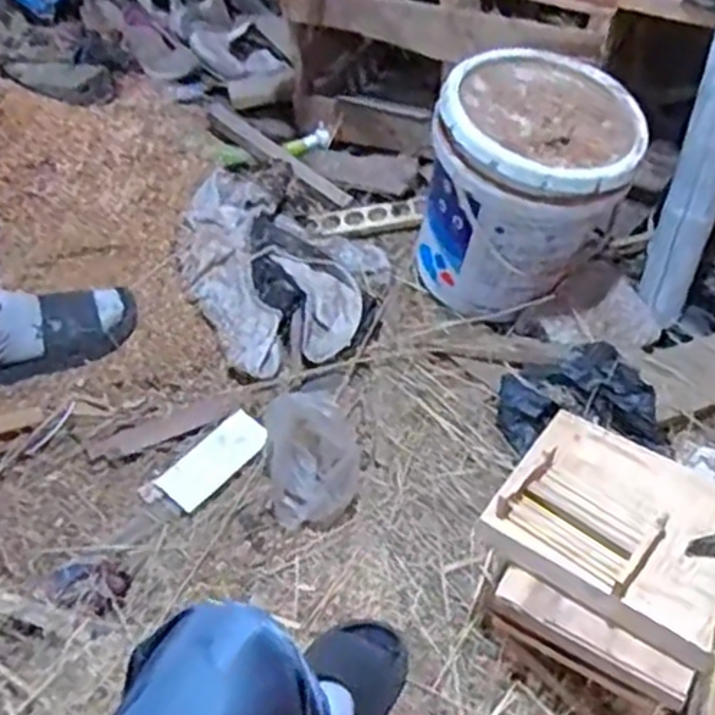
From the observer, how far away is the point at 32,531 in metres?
1.010

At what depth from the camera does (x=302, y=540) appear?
1031 millimetres

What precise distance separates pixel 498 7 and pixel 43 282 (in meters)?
0.842

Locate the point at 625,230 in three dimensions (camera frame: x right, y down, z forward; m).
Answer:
(0.494, -0.234, 1.481)

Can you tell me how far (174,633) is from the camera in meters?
0.425

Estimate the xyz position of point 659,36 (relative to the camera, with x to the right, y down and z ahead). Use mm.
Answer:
(513, -544, 1361)

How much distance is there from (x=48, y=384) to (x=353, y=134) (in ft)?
2.486

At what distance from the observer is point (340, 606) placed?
96.8 centimetres

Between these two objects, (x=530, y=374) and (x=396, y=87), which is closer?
(x=530, y=374)

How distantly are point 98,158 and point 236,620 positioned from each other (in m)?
1.157

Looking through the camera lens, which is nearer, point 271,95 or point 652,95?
point 652,95

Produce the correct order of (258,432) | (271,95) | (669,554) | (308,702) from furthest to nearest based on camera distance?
(271,95) > (258,432) > (669,554) > (308,702)

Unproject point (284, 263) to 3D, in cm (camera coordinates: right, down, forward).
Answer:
(-11.6, -14.8, 126.5)

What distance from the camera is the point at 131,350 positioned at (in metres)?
1.205

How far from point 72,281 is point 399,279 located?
542 mm

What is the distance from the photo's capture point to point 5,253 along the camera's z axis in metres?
1.289

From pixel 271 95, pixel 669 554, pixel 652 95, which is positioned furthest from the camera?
pixel 271 95

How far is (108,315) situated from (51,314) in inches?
3.27

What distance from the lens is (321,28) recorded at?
1.468 m

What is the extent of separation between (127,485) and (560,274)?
2.356 ft

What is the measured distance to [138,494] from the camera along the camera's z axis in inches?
41.73

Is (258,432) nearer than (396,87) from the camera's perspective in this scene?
Yes

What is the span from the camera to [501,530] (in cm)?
83.9
